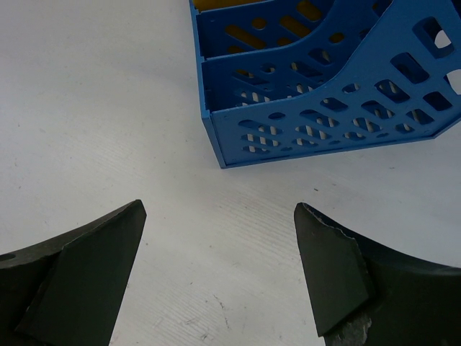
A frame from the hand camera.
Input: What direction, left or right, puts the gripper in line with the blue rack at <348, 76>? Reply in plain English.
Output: To center on the blue rack at <348, 76>, the arm must translate right.
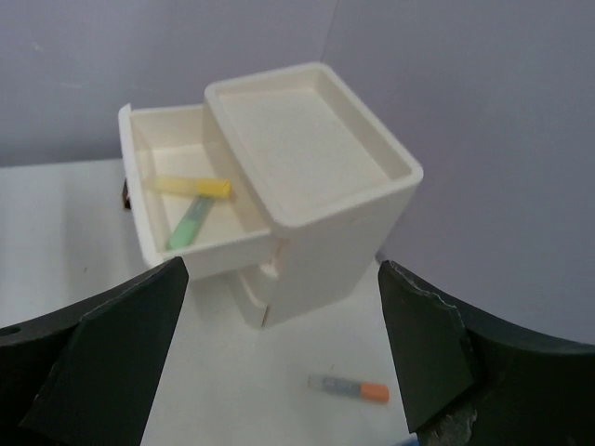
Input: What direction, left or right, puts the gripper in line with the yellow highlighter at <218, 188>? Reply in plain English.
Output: To center on the yellow highlighter at <218, 188>, the arm must translate left.
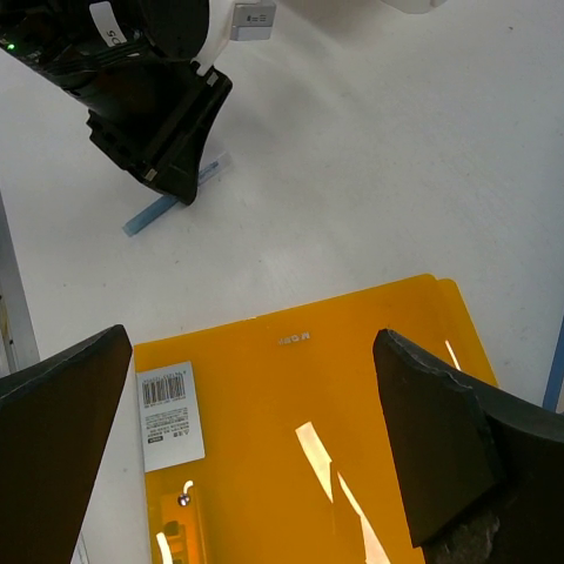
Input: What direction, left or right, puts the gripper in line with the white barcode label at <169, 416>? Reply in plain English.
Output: To center on the white barcode label at <169, 416>, the arm must translate left.
